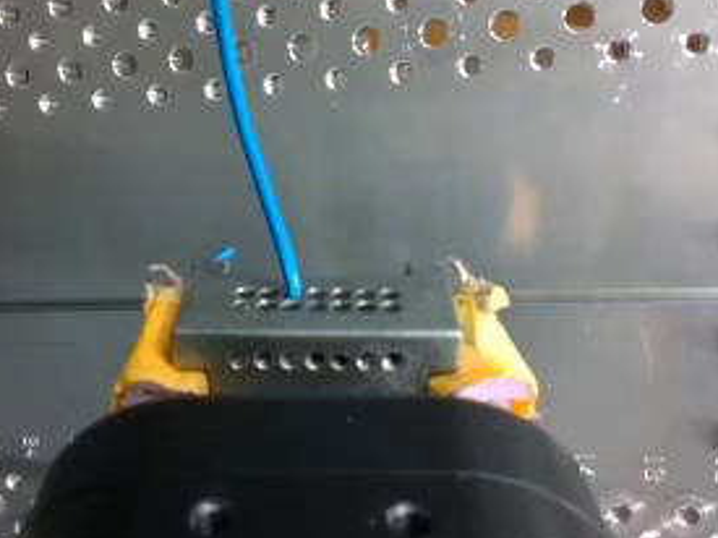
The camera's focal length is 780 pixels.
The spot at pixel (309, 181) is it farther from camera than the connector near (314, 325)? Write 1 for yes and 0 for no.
1
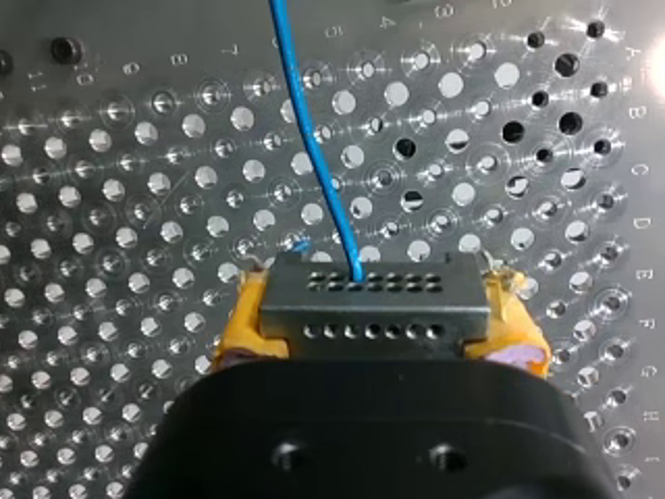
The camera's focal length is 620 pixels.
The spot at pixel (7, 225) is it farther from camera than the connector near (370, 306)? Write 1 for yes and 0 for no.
1
